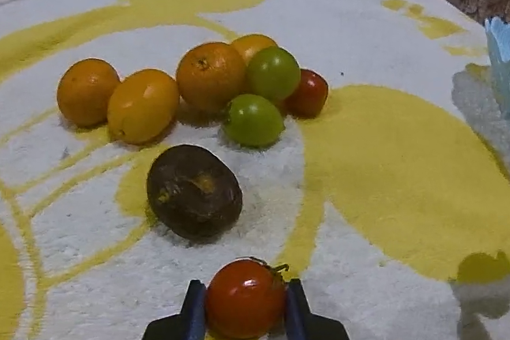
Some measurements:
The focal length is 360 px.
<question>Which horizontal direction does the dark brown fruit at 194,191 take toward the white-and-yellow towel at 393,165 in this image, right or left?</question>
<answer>Right</answer>
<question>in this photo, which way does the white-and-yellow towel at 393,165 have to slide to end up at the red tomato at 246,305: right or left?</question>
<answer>Left</answer>
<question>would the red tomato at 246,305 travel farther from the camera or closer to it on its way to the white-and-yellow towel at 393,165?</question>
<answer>Farther</answer>
